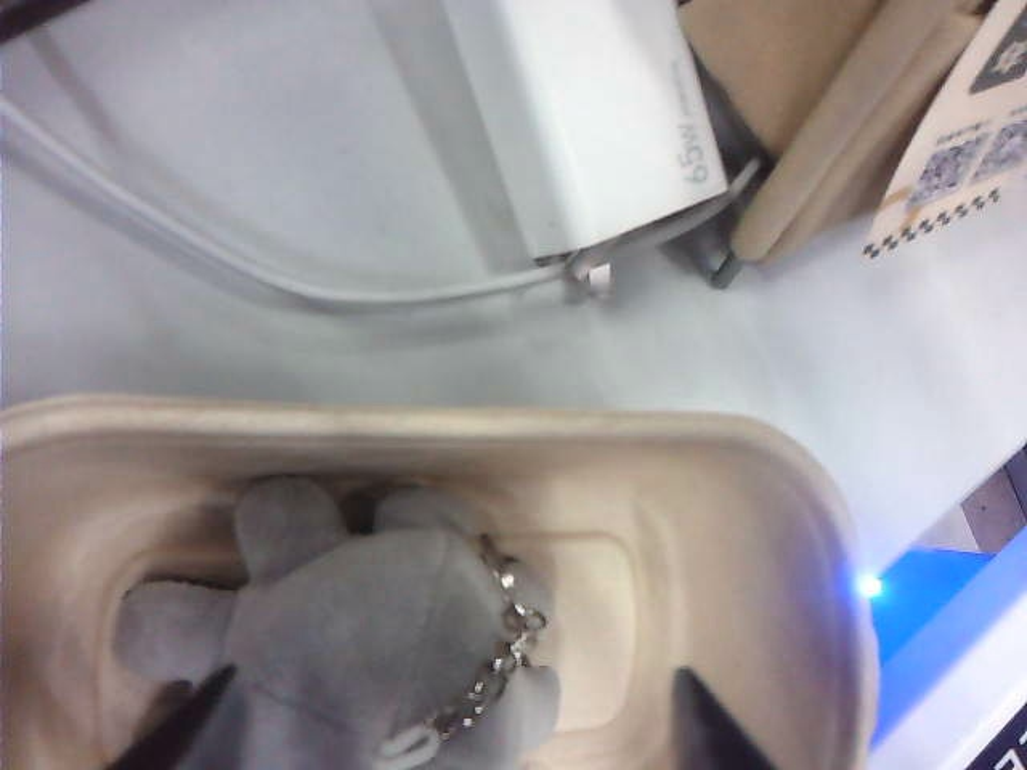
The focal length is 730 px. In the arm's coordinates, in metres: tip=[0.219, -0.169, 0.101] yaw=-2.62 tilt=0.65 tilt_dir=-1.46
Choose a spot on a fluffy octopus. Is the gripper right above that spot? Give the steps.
Fluffy octopus: at (347, 634)
Spot straight below the gripper: (423, 629)
Error right in the image ≈ -0.012 m
Error up in the image ≈ 0.000 m
Image right, in the arm's axes = (cos(yaw), sin(yaw)) = (cos(-2.62), sin(-2.62)) = (-0.867, -0.498)
Image up, in the arm's axes = (-sin(yaw), cos(yaw)) = (0.498, -0.867)
Move = error right * image right + error up * image up = -0.012 * (-0.867, -0.498) + 0.000 * (0.498, -0.867) = (0.010, 0.006) m
Goal = tip + move = (0.219, -0.169) + (0.010, 0.006) = (0.229, -0.163) m
Length of the move = sqrt(0.010^2 + 0.006^2) = 0.012 m
Lined up (within 0.02 m)? 0.012 < 0.02, so yes
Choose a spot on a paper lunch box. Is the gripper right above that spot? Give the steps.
Paper lunch box: at (771, 480)
Spot straight below the gripper: (423, 629)
Error right in the image ≈ 0.076 m
Error up in the image ≈ 0.024 m
Image right, in the arm's axes = (cos(yaw), sin(yaw)) = (cos(-2.62), sin(-2.62)) = (-0.867, -0.498)
Image up, in the arm's axes = (-sin(yaw), cos(yaw)) = (0.498, -0.867)
Move = error right * image right + error up * image up = 0.076 * (-0.867, -0.498) + 0.024 * (0.498, -0.867) = (-0.054, -0.059) m
Goal = tip + move = (0.219, -0.169) + (-0.054, -0.059) = (0.165, -0.228) m
Length of the move = sqrt((-0.054)^2 + (-0.059)^2) = 0.080 m
Lined up (within 0.02 m)? 0.080 >= 0.02, so no
